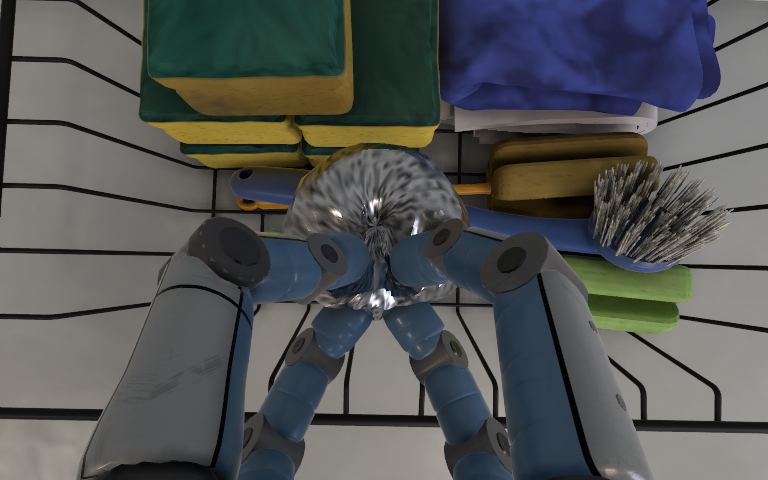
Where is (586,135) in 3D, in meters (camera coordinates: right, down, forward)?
(0.109, -0.056, 0.205)

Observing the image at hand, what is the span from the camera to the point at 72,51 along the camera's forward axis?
25.2 centimetres

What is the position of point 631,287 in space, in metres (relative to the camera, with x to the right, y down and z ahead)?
(0.122, 0.023, 0.189)

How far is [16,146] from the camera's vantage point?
248 millimetres

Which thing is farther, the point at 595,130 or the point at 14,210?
the point at 14,210

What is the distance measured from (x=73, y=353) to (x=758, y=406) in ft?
1.440

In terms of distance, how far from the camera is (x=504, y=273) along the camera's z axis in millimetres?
72

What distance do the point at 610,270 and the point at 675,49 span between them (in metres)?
0.109

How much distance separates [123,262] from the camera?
246 mm

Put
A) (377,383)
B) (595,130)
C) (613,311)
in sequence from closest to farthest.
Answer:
(613,311) → (595,130) → (377,383)

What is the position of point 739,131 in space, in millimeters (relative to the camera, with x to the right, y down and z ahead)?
(237, -72, 254)

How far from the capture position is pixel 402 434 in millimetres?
242

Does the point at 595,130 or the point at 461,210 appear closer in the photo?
the point at 461,210

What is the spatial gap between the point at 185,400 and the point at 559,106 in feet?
0.710

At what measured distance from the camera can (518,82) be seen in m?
0.184

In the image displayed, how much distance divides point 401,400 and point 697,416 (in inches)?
7.48

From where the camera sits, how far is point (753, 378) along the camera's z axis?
24.7 centimetres

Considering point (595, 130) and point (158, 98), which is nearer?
point (158, 98)

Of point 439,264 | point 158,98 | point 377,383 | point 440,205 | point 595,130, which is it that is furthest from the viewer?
point 377,383

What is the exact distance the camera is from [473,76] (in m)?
0.185

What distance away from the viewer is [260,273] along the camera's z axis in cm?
7.1

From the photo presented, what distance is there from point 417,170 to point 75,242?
24.3cm

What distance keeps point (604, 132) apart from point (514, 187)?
0.240 feet
